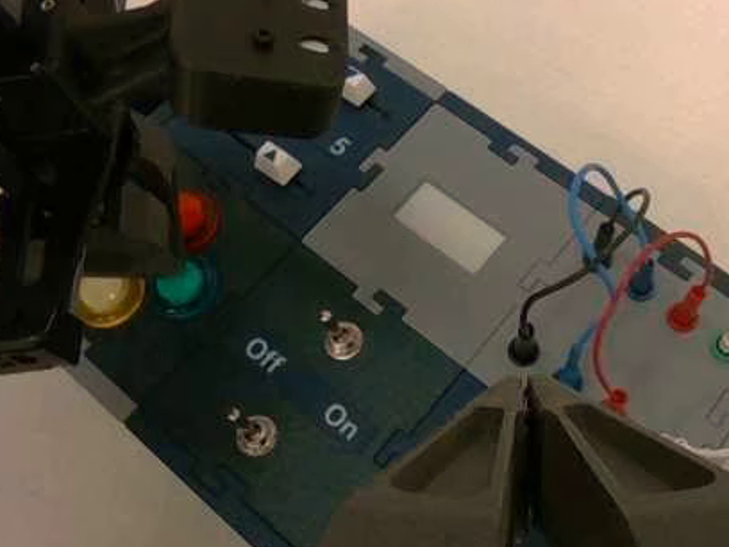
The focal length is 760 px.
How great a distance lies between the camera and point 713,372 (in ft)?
0.997

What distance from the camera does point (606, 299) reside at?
32.5 cm

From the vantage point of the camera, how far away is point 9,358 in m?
0.229

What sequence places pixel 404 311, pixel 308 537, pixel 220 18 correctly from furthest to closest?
1. pixel 404 311
2. pixel 308 537
3. pixel 220 18

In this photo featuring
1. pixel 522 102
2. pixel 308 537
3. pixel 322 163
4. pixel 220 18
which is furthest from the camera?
pixel 522 102

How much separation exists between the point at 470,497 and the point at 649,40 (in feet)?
1.525

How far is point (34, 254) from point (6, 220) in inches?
0.62

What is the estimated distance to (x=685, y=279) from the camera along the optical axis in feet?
1.051

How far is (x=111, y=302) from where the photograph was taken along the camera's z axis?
35.6cm

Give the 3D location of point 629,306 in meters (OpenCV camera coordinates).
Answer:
(0.117, 0.015, 0.321)

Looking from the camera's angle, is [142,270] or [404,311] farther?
[404,311]

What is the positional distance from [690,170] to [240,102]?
1.076 ft

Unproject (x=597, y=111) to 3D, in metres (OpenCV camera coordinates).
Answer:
(0.147, -0.102, 0.462)

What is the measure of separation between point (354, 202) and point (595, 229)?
4.46 inches

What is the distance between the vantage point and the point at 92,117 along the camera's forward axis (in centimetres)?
22.8

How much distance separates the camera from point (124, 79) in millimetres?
216

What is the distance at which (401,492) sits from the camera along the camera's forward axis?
0.090 m

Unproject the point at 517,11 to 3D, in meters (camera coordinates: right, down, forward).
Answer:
(0.103, -0.177, 0.502)

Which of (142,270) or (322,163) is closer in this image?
(142,270)

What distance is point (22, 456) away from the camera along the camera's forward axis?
0.425 m

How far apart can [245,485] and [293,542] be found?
31 mm

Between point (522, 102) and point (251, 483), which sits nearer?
point (251, 483)

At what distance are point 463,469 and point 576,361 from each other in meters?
0.230
